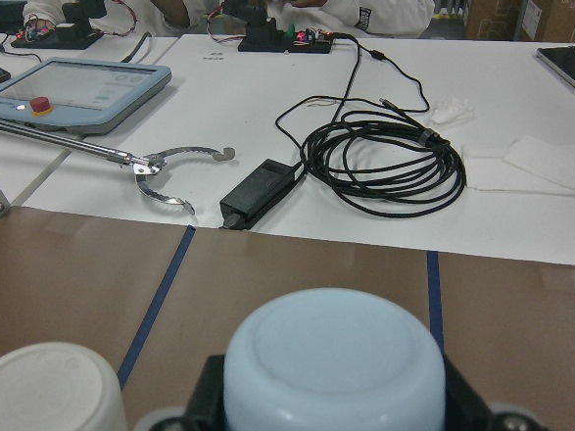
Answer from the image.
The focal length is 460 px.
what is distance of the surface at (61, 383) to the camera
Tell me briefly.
18 cm.
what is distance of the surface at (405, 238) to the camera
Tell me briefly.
54 cm.
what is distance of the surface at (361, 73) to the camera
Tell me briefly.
86 cm.
